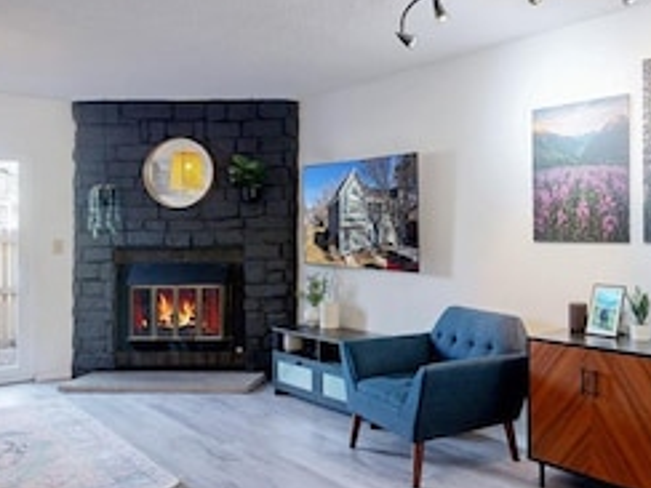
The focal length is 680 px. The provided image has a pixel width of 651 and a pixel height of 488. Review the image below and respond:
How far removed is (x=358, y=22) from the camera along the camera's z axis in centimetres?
385

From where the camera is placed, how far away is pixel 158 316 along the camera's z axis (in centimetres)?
636

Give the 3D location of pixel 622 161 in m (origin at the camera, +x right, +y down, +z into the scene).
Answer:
(1.60, -0.44, 3.40)

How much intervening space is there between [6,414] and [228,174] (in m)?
2.50

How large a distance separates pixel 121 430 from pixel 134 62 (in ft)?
8.21

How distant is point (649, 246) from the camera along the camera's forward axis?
3284 mm

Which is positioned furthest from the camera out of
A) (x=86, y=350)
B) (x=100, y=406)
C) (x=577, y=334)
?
(x=86, y=350)

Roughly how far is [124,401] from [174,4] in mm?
3205

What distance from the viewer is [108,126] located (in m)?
6.43

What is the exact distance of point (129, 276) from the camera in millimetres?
6426

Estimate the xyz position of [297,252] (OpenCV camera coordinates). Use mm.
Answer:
(-195, 68, 6261)

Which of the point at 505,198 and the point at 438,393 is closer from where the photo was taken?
the point at 438,393

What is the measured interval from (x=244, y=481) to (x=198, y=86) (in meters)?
3.28

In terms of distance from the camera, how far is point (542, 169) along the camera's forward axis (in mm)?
3843

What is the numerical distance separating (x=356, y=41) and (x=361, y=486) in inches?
103

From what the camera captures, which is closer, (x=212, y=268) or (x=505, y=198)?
(x=505, y=198)

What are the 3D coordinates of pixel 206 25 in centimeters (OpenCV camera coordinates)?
(-64, -126, 404)

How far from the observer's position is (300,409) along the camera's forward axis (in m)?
5.16

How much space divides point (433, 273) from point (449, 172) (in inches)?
28.9

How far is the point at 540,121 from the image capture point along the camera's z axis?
3.84m

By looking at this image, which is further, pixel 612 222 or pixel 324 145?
pixel 324 145

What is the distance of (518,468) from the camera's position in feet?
12.2

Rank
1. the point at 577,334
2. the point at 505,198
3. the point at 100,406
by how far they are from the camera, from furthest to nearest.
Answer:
the point at 100,406 → the point at 505,198 → the point at 577,334
